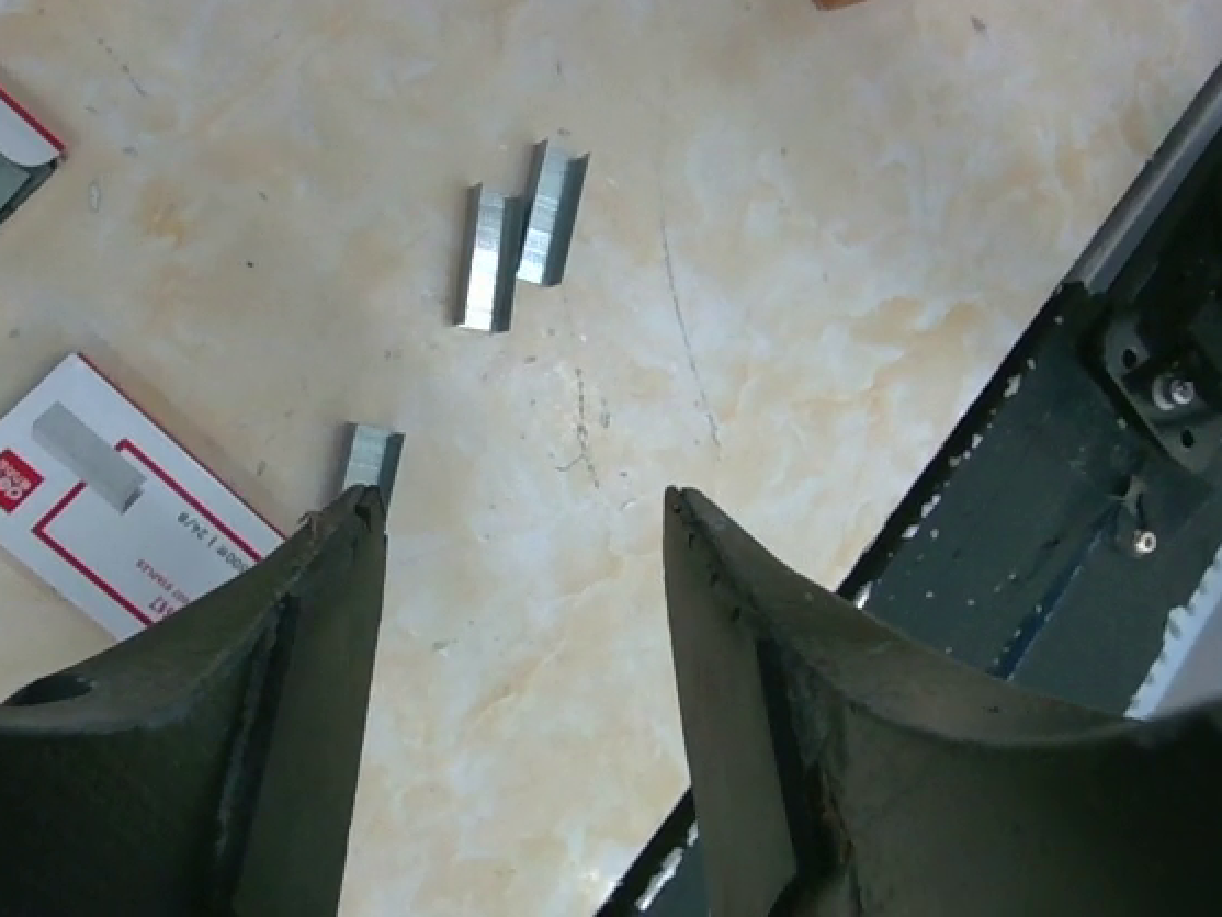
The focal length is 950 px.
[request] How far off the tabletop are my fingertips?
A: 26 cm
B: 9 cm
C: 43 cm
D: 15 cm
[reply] B
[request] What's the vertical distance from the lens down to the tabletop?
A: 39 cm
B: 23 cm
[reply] B
